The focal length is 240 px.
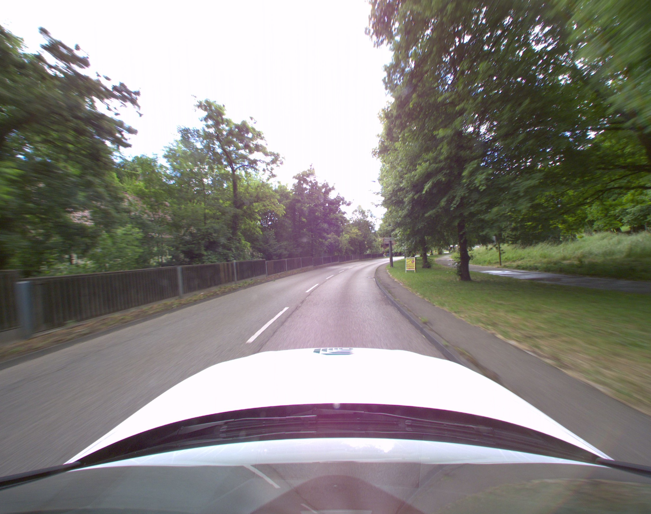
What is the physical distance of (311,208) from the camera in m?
30.4

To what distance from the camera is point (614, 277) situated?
10492mm

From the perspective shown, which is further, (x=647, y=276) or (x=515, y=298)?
(x=647, y=276)

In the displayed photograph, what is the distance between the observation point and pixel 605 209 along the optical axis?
15.6 meters

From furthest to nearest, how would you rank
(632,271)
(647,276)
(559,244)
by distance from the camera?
(559,244)
(632,271)
(647,276)

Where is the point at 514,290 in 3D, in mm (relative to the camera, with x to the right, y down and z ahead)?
(6068, 1149, 8024)

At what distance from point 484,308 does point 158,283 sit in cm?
888

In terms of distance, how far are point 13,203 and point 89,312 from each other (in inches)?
106

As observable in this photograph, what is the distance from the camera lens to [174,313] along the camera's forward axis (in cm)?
699

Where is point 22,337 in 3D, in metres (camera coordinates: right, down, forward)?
(-5.33, 1.40, 4.22)

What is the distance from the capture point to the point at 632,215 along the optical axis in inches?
982

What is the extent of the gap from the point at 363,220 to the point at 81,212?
49288 mm

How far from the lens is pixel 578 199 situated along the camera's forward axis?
49.6ft

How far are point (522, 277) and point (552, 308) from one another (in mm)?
9537

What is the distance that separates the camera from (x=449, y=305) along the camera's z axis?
612 centimetres

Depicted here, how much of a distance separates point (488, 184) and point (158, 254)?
701 inches

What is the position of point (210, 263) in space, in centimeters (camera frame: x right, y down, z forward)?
(-580, 36, 1181)

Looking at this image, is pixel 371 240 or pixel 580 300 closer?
pixel 580 300

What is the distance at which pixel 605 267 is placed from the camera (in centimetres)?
1205

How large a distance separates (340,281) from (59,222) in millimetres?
11753

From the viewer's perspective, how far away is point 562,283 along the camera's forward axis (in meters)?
9.93

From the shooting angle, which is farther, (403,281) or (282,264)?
(282,264)

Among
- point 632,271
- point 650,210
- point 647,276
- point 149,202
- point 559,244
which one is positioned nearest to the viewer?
point 650,210
